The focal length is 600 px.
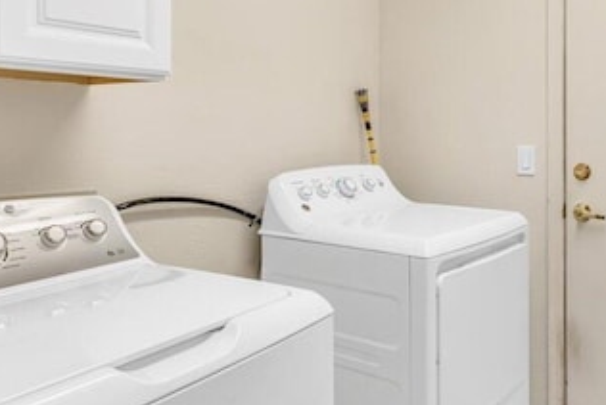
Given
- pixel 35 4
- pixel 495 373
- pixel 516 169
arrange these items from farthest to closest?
pixel 516 169, pixel 495 373, pixel 35 4

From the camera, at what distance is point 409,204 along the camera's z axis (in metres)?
2.40

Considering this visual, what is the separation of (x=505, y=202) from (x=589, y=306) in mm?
518

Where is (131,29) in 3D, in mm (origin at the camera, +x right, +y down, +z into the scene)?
(-375, -389, 1370)

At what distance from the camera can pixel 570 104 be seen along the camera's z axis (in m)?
2.22

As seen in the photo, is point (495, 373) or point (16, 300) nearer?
point (16, 300)

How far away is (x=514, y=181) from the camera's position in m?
2.38

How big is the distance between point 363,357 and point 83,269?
32.5 inches

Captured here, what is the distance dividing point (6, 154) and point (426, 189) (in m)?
1.67

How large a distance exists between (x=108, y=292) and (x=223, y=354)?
0.38 meters

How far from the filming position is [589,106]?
217 cm

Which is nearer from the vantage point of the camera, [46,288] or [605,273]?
[46,288]

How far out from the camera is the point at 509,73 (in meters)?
2.35

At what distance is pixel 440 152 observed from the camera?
8.49ft

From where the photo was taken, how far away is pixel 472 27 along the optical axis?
7.97ft

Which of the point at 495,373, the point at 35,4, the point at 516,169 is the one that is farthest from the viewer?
the point at 516,169

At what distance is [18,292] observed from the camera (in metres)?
1.25

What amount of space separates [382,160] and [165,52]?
1.51 m

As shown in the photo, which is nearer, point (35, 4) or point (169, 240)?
point (35, 4)

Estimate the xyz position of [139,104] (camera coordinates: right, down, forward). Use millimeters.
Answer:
(-469, -293, 1818)

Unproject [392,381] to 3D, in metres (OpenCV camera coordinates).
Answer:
(0.26, 0.50, 1.72)

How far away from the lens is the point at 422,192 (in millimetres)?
2662

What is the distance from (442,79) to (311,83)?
1.98 feet
